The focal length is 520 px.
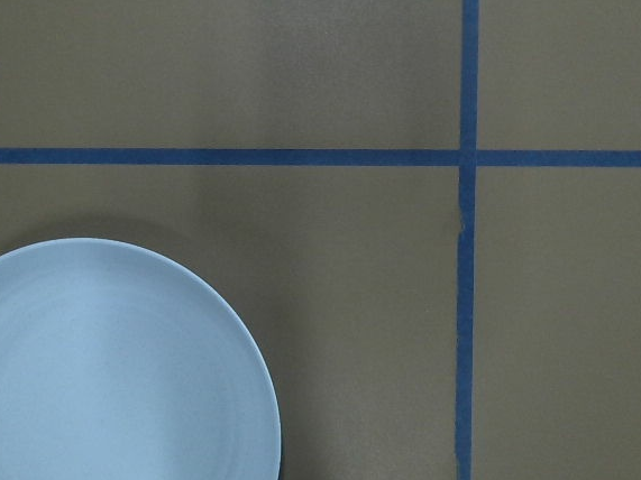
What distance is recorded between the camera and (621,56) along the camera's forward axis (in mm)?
317

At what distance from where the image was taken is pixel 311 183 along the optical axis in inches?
12.61

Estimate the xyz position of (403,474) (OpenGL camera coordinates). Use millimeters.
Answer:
(51, -145, -323)

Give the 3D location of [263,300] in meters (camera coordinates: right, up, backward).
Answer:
(-0.036, -0.037, -0.322)

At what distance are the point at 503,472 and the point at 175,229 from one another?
0.252 m

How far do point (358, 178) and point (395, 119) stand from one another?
0.043m

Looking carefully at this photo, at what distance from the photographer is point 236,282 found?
0.322m

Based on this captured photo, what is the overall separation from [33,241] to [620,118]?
37.0 cm

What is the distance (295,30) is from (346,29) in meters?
0.031

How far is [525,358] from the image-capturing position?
321mm

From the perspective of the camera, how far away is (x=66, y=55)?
12.60 inches

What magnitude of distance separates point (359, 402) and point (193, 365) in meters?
0.105

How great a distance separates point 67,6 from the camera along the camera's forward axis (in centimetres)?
32.0

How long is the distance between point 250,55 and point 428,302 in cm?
18.7

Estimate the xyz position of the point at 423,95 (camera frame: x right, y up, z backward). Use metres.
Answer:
(0.063, 0.088, -0.318)

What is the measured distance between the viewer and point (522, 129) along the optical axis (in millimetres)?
318

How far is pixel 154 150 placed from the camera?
321mm

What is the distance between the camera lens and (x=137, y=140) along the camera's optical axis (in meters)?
0.321
